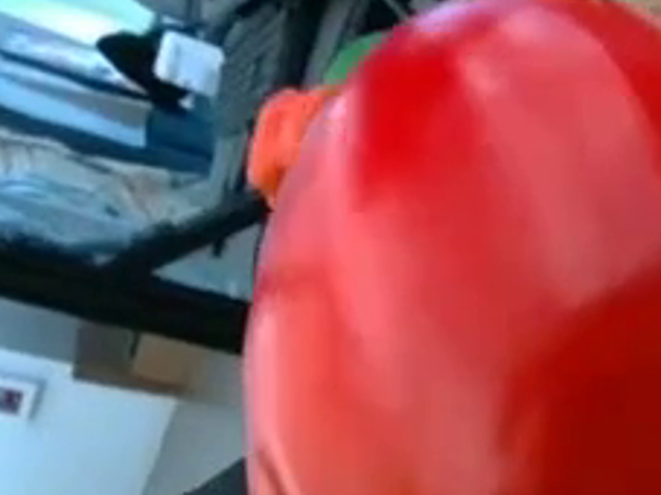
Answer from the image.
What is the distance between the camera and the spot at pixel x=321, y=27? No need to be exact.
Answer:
1.0 m
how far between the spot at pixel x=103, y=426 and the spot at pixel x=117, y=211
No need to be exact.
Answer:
1.2 m
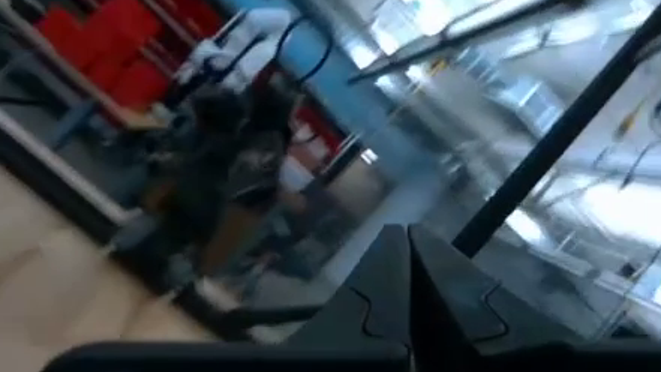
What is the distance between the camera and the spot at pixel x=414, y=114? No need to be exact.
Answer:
4.8 m
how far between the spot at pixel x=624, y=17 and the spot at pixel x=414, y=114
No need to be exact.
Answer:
2.2 m
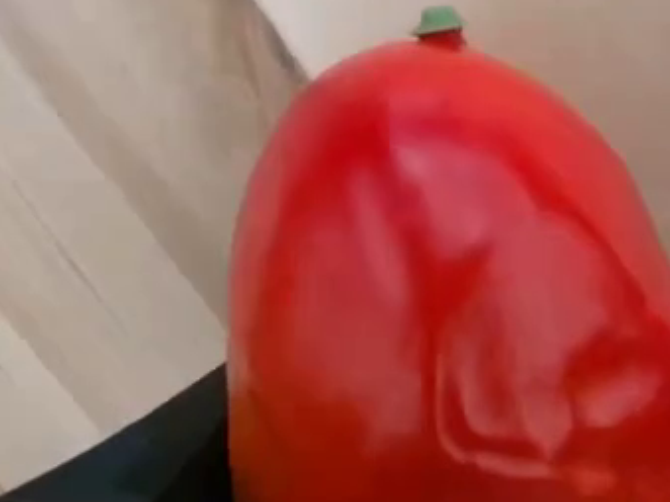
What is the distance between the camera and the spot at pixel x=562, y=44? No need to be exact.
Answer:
0.1 m
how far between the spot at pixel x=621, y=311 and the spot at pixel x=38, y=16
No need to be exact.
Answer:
0.1 m
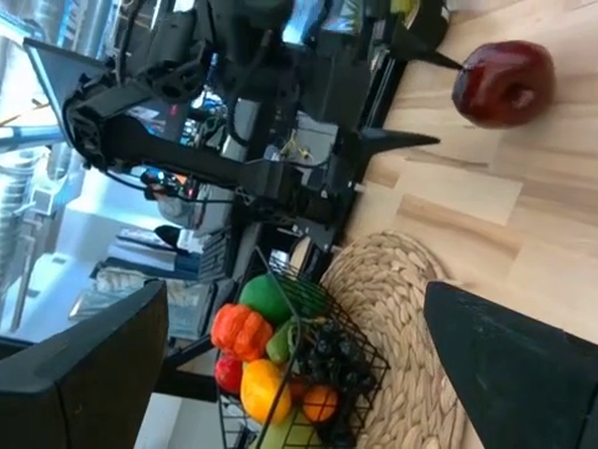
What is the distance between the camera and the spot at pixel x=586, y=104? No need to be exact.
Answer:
0.3 m
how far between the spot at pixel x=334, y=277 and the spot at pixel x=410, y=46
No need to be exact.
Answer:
0.4 m
